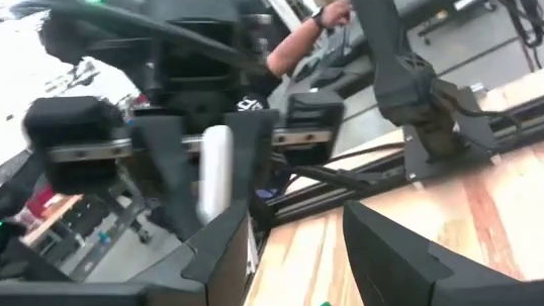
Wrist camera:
Is pixel 374,54 nearer to the point the photo was taken from than pixel 198,75? True or false?

false

Is pixel 322,264 nearer to the point the photo was taken from than pixel 127,272? True or false?

true

Is pixel 238,124 nearer to the point the photo was taken from than pixel 114,224? True or false?

true

Depth to pixel 499,184, please. Tell me briefly.

42.0 centimetres.

For the log: distance between pixel 114,224 and pixel 127,272? Answer in a sentence.

That's roughly 50.8 centimetres.

